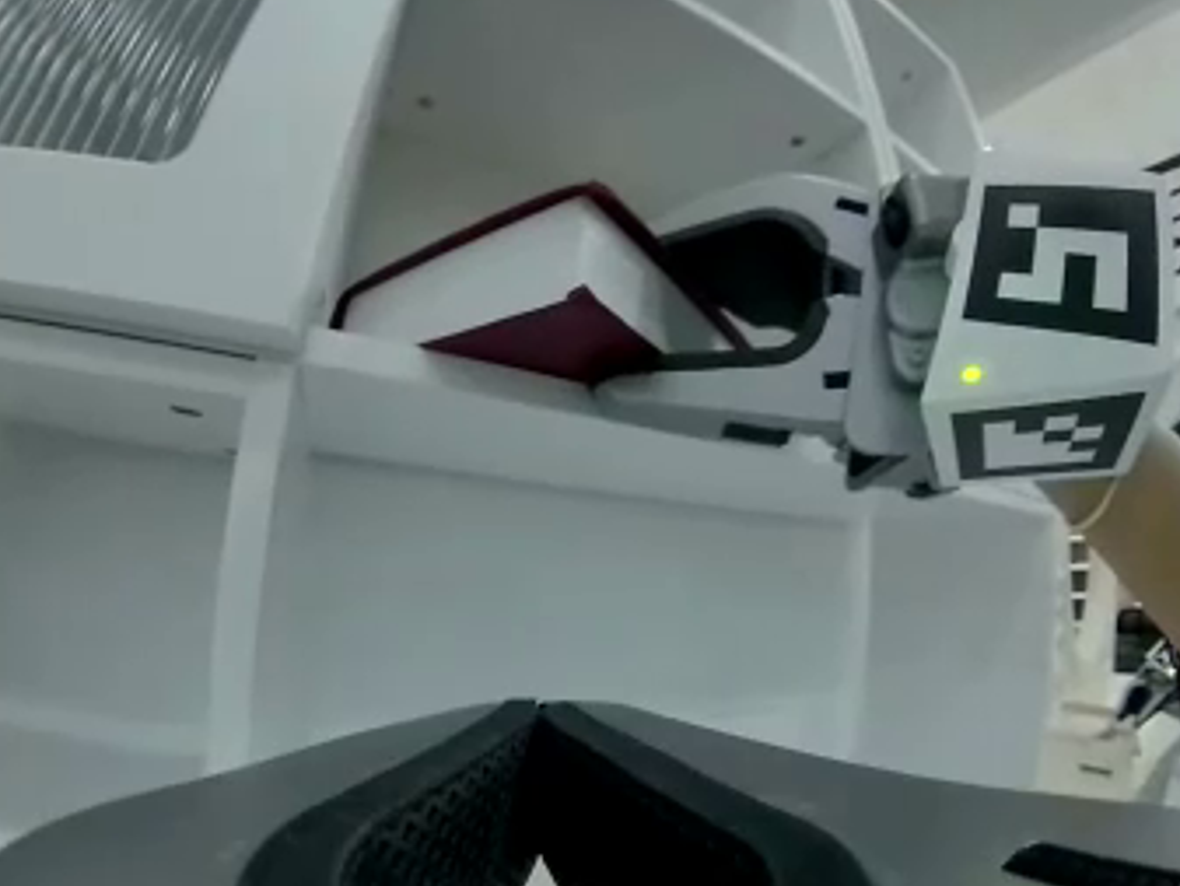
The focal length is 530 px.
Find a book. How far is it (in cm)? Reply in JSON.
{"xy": [561, 281], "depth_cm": 16.9}
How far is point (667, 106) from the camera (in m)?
0.40
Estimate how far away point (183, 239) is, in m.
0.16
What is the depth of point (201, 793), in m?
0.06
